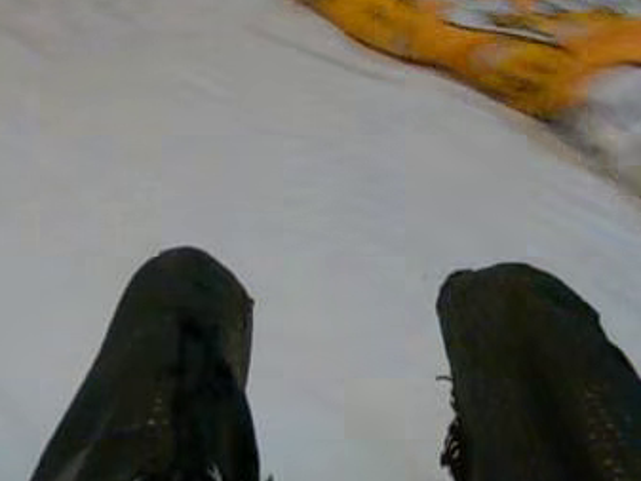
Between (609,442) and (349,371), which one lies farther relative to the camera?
(349,371)

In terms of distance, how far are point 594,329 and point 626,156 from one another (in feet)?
1.790

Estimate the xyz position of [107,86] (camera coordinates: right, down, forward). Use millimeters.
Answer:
(-190, -136, 676)

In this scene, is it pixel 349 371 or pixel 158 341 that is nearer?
pixel 158 341

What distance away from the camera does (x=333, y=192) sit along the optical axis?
0.555 m

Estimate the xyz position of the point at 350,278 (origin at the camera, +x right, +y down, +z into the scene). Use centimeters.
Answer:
(1.7, 2.3, 47.1)

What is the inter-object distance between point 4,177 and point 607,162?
17.49 inches

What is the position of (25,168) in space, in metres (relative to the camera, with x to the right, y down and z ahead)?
(-0.211, -0.051, 0.543)

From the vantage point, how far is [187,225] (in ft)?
1.646

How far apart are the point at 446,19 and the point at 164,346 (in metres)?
0.743

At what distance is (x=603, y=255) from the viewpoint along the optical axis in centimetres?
51.3

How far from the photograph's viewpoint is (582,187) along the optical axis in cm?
58.9

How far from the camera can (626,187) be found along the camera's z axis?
58.7 centimetres

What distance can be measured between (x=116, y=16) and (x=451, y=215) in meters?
0.492

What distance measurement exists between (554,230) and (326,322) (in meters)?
0.192

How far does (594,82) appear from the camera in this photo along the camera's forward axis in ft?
2.031

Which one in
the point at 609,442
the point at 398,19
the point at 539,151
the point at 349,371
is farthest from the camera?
the point at 398,19

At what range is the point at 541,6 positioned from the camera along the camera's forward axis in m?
0.929

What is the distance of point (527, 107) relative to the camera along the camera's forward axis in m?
0.691

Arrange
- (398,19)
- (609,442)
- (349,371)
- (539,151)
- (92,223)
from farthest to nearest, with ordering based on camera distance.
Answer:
(398,19)
(539,151)
(92,223)
(349,371)
(609,442)

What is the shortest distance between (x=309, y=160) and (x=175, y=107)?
139 mm

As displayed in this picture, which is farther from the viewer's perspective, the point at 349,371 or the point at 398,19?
the point at 398,19

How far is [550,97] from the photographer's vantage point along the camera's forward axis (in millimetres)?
663
